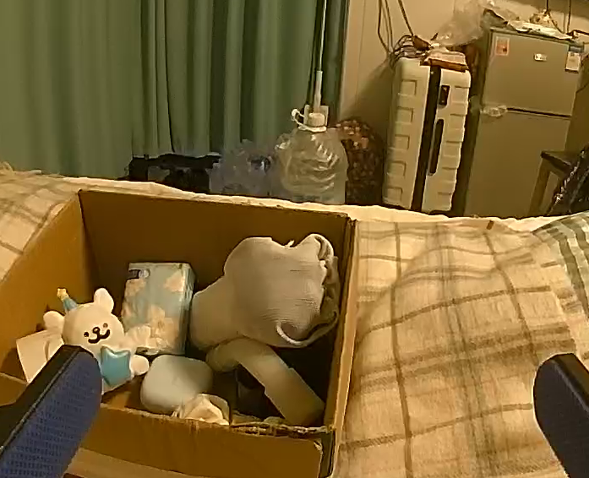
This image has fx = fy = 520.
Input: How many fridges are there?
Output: Just one.
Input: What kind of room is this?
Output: Looks like a bedroom.
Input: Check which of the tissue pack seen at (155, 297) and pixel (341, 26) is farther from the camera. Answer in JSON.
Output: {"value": "pixel (341, 26)"}
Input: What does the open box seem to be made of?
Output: The open box seems to be made of brown cardboard.
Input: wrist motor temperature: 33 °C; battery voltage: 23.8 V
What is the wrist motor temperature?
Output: The wrist motor temperature is 33 °C.
